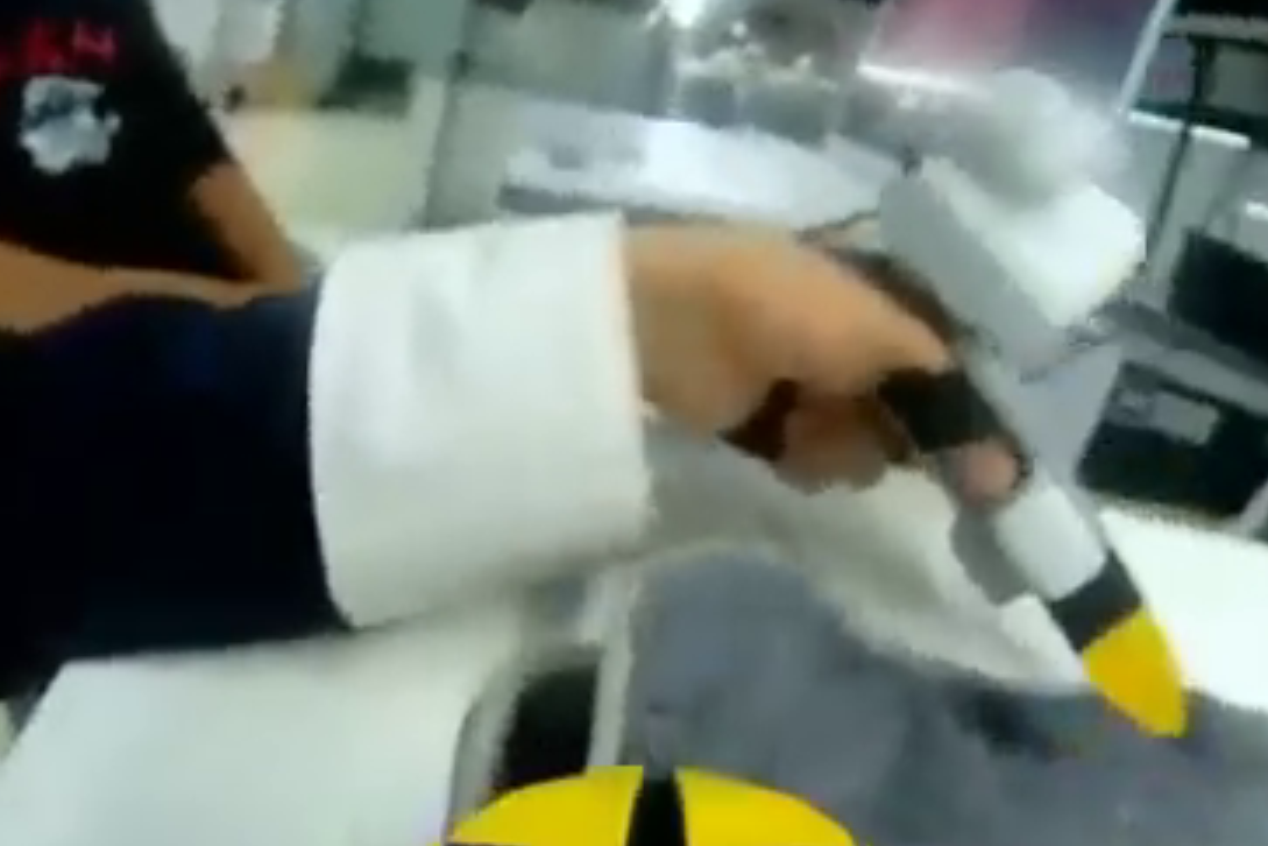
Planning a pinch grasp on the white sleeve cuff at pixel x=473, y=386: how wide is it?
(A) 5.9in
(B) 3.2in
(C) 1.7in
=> B
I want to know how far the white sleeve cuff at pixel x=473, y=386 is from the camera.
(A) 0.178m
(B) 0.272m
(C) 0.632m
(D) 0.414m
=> A
